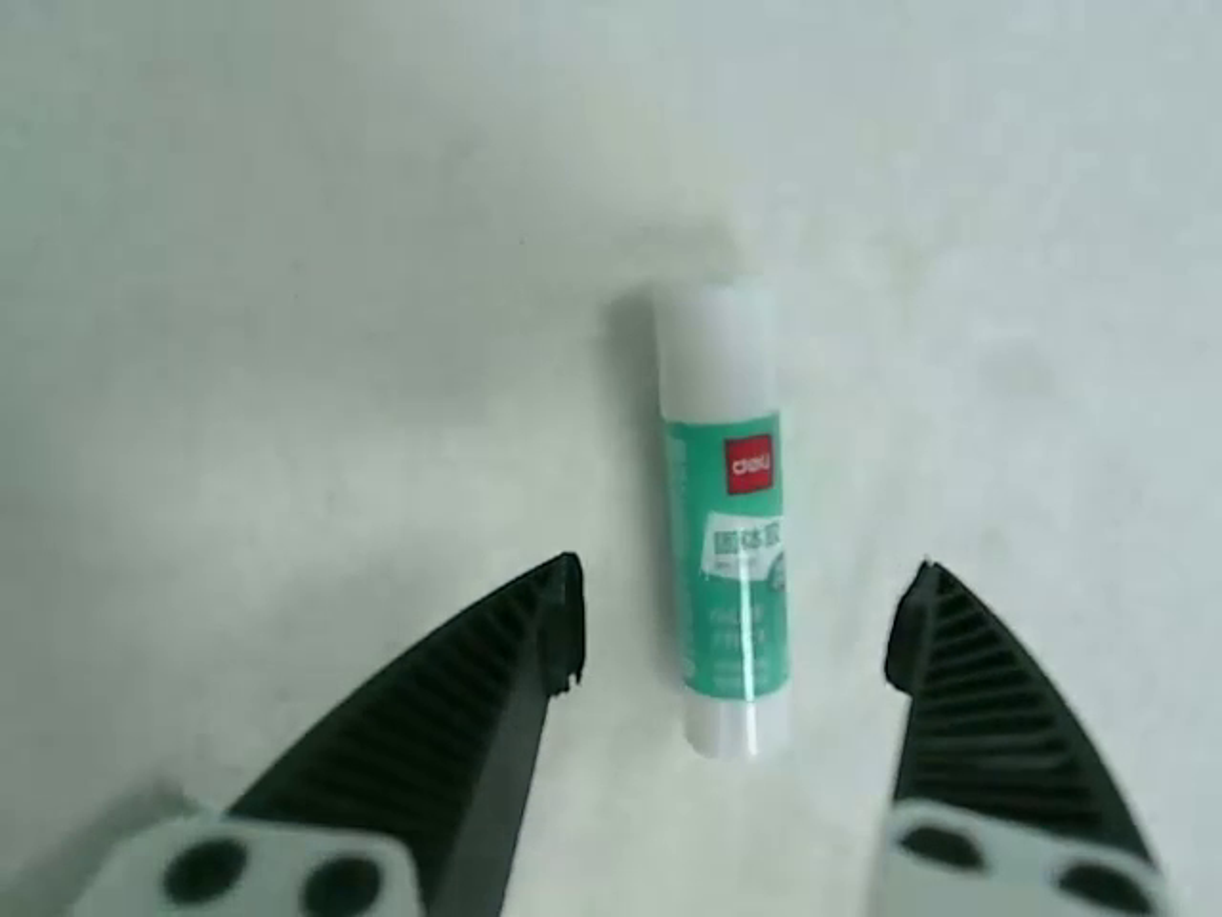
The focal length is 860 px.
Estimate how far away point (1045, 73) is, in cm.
14.9
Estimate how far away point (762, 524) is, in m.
0.158
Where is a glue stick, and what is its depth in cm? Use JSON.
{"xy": [715, 329], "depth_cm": 14.9}
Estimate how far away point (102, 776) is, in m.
0.172
